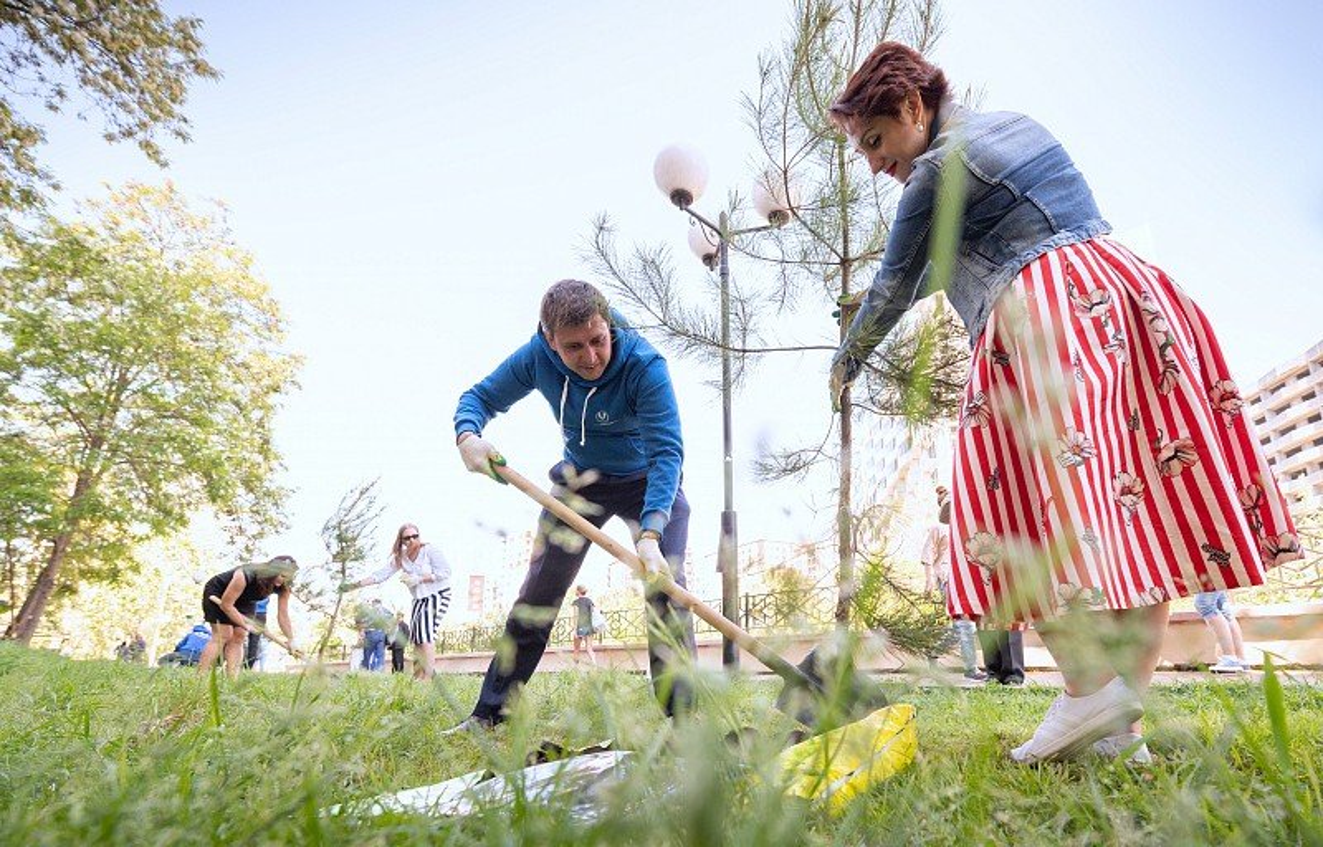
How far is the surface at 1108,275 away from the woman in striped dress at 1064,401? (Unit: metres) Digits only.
0.34
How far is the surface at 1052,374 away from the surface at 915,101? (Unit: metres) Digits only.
0.77
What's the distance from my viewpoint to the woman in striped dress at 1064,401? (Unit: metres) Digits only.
1.70
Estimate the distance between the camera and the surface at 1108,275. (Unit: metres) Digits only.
1.84
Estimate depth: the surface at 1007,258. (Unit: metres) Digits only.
1.97
